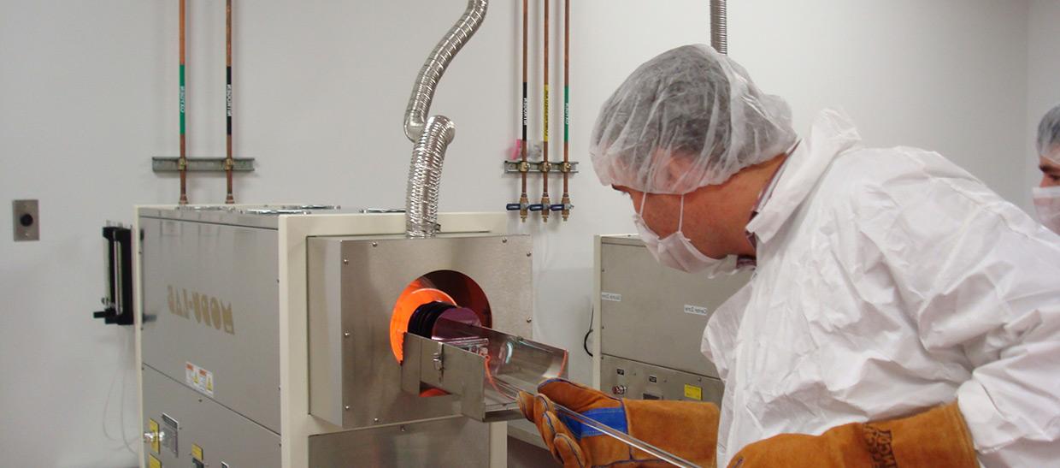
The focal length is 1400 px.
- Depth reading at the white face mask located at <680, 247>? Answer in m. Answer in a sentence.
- The white face mask located at <680, 247> has a depth from the camera of 1.96 m.
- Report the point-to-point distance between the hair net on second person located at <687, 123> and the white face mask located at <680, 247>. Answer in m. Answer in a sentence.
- The white face mask located at <680, 247> lies at a distance from the hair net on second person located at <687, 123> of about 0.19 m.
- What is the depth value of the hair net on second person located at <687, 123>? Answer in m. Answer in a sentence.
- In camera coordinates, the hair net on second person located at <687, 123> has a depth of 1.88 m.
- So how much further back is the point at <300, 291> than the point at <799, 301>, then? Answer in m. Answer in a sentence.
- The point at <300, 291> is more remote from the camera than the point at <799, 301> by 0.29 m.
